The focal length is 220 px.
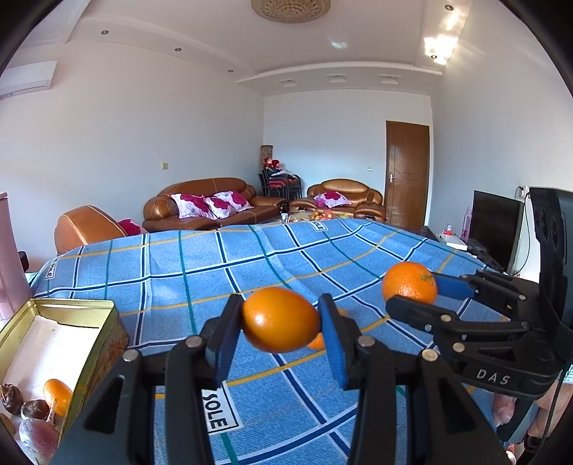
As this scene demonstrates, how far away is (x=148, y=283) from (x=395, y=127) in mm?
4495

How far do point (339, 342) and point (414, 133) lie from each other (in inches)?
179.68

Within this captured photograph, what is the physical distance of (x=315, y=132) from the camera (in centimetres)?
395.2

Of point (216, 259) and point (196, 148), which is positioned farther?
point (196, 148)

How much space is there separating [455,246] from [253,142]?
3975 millimetres

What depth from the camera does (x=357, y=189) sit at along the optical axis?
11.768ft

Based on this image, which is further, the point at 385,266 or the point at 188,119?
the point at 188,119

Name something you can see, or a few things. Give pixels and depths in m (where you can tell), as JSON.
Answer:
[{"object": "small orange fruit", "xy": [57, 395]}, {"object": "brown wooden door", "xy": [406, 171], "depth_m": 3.518}, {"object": "dark television screen", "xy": [496, 229]}]

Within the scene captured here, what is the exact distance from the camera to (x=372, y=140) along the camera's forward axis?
3.571 meters

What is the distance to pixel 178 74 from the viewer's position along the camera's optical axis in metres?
2.190

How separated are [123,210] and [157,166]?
0.731m

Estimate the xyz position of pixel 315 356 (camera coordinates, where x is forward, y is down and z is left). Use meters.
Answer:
(0.209, 0.119, -0.038)

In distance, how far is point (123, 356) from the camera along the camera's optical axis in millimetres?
61

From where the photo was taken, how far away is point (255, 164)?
170.04 inches

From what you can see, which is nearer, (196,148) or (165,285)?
(165,285)

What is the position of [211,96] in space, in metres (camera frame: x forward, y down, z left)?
(2.868, -2.439, 1.134)

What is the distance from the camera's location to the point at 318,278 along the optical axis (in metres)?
0.375

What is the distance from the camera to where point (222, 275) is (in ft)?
1.208
